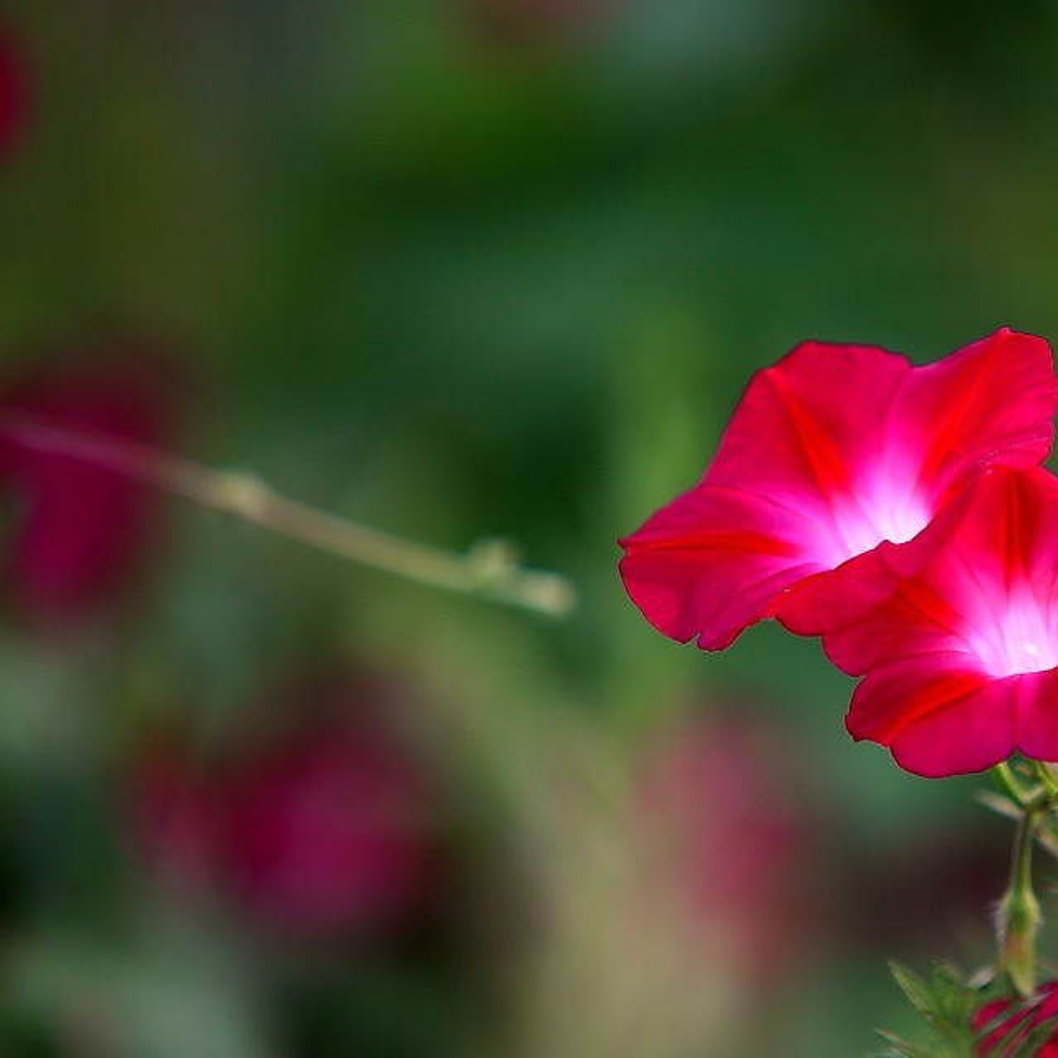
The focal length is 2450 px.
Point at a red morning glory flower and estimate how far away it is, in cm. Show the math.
Pixel: (835, 482)
Opposite edges: (639, 608), (1047, 346)
Span in the image = sqrt((1047 - 639)**2 + (608 - 346)**2) = 485 px
Real span ~ 7.1 cm
Distance from the camera = focal length * real span / span in the image = 2450 * 7.1 / 485 = 35.9 cm
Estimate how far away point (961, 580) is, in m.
0.330
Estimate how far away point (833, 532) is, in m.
0.361
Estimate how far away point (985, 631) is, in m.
0.336
